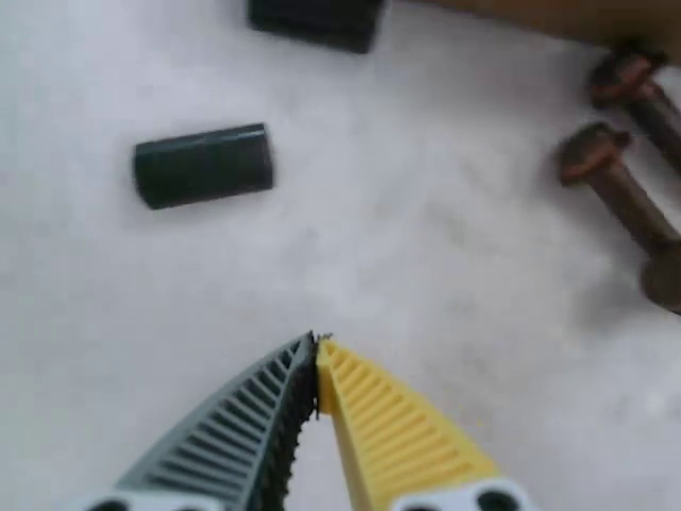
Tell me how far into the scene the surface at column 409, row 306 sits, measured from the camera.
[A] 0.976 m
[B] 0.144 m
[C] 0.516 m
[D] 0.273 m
B
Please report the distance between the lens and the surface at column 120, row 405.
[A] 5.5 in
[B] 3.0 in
A
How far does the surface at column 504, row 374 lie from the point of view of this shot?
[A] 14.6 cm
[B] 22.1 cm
A
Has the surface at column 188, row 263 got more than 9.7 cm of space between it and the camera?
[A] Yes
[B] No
A
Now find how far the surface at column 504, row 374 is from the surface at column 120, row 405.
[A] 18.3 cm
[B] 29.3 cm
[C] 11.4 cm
C
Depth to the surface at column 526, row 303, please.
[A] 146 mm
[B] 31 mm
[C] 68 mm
A
